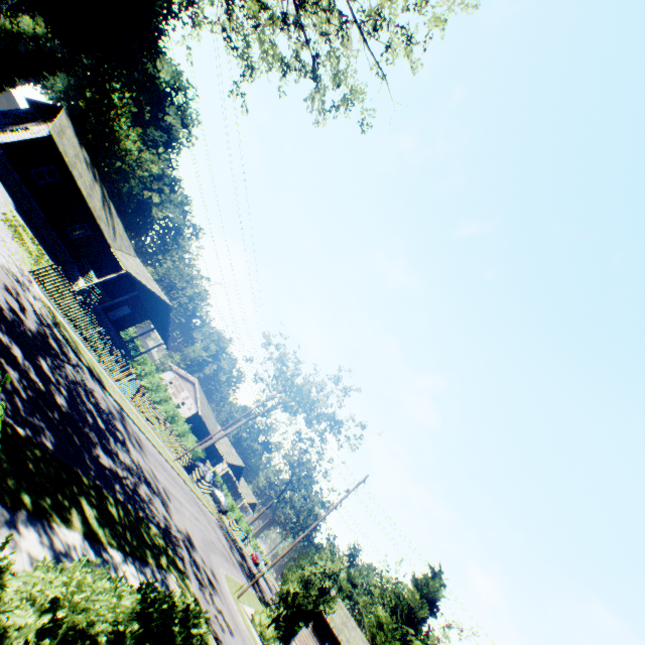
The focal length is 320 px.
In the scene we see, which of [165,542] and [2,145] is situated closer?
[165,542]

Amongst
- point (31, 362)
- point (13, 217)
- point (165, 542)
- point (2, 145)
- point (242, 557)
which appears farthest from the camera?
point (242, 557)

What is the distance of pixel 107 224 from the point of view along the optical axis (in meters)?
31.1

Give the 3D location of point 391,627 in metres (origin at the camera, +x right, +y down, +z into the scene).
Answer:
(8.34, 36.84, 38.97)

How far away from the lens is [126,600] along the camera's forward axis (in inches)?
217

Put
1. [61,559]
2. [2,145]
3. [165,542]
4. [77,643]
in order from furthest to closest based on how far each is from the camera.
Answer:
1. [2,145]
2. [165,542]
3. [61,559]
4. [77,643]

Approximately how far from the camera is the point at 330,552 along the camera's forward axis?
2372cm

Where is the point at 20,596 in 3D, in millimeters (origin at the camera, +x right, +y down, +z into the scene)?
(-3225, 2923, 3445)

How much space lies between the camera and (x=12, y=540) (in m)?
4.82

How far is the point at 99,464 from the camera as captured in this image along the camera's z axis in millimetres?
10531

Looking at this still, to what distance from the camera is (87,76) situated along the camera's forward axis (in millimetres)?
70250

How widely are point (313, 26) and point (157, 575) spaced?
79.7 feet

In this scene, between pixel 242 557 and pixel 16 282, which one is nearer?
pixel 16 282

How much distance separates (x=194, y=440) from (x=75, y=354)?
2377 cm

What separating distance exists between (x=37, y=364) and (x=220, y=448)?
50911 mm

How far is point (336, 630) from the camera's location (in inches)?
1155

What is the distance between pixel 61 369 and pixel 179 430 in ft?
87.2

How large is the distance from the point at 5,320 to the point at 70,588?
8.92 m

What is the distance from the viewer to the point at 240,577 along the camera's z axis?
94.7 feet

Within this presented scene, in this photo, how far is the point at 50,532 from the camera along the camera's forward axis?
19.1 feet

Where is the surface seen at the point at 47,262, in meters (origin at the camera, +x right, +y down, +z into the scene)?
(-20.08, -4.38, 23.58)

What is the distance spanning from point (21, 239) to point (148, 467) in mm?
15253

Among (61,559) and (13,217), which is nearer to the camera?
(61,559)
